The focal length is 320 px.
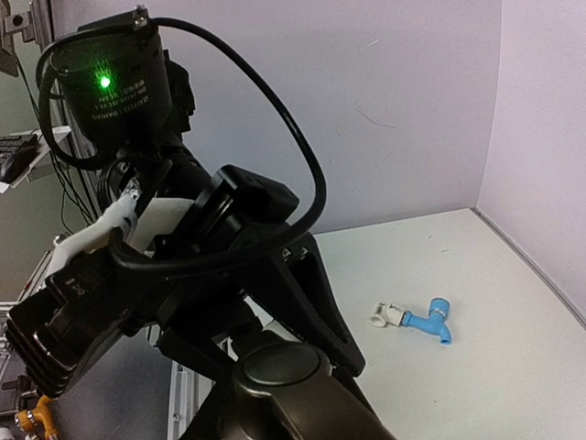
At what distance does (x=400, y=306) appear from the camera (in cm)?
52.2

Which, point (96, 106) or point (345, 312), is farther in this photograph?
point (345, 312)

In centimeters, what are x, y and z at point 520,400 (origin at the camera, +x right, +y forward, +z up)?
(38.1, 35.6, -29.1)

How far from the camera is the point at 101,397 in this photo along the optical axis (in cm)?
41.7

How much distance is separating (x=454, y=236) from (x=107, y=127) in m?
0.80

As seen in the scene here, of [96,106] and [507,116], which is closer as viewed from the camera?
[96,106]

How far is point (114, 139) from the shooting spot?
14.5 cm

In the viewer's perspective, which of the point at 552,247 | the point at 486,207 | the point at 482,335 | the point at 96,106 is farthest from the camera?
the point at 486,207

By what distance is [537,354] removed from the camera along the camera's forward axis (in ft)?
1.37

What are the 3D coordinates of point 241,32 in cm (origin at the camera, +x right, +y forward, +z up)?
(-8.9, 54.6, 37.3)

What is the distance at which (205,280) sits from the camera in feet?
0.45

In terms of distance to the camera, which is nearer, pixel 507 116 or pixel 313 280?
pixel 313 280

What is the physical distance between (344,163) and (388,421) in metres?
0.56

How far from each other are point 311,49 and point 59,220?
2.804 feet

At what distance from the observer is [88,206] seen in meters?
0.67

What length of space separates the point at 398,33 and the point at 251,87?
0.35 m

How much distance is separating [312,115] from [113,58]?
23.25 inches

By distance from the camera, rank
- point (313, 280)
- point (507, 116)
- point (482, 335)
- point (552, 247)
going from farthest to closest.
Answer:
point (507, 116) → point (552, 247) → point (482, 335) → point (313, 280)

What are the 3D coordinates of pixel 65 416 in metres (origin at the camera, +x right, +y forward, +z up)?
(-0.377, 0.375, -0.334)

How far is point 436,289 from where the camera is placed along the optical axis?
1.956 ft

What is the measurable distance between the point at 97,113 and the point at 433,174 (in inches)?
32.58

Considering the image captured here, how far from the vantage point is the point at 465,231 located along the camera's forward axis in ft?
2.46

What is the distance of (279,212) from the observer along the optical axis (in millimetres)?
160
